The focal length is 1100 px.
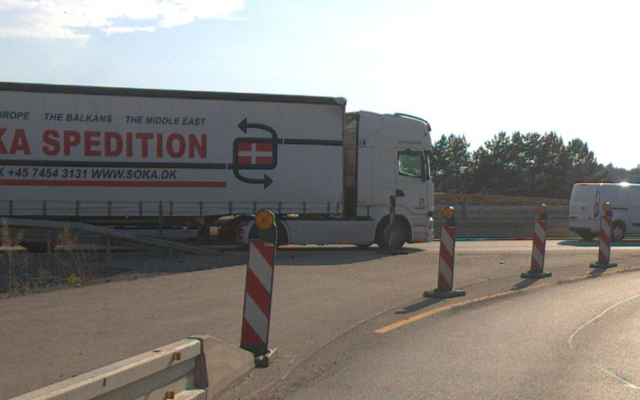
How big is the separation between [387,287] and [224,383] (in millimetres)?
11131

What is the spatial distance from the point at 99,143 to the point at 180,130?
2103 millimetres

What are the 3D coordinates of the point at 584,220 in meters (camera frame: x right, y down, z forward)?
(9.26, 0.68, 38.09)

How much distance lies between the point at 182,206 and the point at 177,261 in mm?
4182

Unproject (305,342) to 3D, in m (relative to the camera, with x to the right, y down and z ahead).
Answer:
(-0.17, 1.61, 13.05)

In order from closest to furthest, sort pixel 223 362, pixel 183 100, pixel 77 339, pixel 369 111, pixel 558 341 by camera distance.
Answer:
1. pixel 223 362
2. pixel 77 339
3. pixel 558 341
4. pixel 183 100
5. pixel 369 111

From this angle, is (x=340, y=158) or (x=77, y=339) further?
(x=340, y=158)

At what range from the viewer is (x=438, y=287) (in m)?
19.0

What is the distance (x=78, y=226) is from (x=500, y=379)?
16373 mm

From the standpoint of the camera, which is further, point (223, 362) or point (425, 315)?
point (425, 315)

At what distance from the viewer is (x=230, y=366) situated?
31.3 feet

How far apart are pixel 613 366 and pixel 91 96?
19.4 m

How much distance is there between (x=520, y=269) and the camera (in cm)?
2494

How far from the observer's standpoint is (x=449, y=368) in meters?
11.2

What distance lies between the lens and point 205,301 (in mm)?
17015

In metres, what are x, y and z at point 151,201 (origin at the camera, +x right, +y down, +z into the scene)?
(-4.31, 0.05, 28.81)

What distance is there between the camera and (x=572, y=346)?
1306cm

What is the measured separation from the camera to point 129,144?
2868 centimetres

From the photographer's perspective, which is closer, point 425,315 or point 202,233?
point 425,315

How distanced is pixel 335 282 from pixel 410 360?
9.17m

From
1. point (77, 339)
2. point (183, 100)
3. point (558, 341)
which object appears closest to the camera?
point (77, 339)

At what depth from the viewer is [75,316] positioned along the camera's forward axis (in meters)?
14.8

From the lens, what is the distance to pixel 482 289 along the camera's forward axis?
20085mm
